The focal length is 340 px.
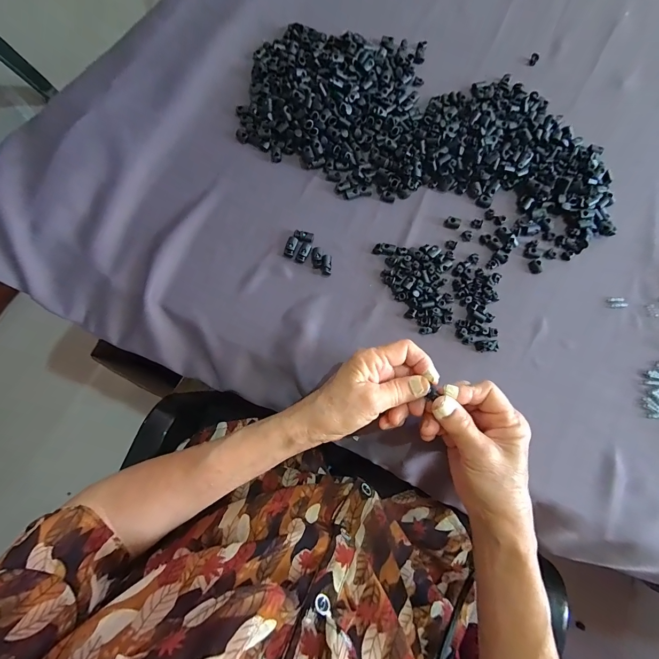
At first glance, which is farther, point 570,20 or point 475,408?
point 570,20

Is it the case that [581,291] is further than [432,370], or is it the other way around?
[581,291]

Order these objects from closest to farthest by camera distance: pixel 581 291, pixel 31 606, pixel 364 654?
pixel 31 606 → pixel 364 654 → pixel 581 291

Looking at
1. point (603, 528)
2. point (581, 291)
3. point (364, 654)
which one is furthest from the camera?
point (581, 291)

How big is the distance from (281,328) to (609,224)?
0.36m

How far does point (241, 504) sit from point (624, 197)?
51.8 cm

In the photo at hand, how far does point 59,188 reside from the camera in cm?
34.9

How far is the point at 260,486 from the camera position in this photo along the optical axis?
1.091 ft

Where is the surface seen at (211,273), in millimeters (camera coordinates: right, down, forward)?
(-122, -58, 349)

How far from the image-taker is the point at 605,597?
0.99 meters

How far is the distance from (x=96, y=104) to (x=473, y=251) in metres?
0.44

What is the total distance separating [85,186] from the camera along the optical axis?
35.1 centimetres

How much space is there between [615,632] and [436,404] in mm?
1257

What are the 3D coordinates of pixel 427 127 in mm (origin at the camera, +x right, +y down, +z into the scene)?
(110, -226, 378)

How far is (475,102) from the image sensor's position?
1.276 feet

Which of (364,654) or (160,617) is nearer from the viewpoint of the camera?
(160,617)

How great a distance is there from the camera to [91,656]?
18.3cm

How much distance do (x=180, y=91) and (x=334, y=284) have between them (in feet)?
0.94

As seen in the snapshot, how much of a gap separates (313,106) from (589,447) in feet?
1.46

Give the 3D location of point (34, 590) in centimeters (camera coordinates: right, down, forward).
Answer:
(-18.1, 16.0, 20.7)

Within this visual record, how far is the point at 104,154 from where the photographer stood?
359 mm

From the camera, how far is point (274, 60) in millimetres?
398

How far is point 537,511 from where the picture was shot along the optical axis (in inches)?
12.44
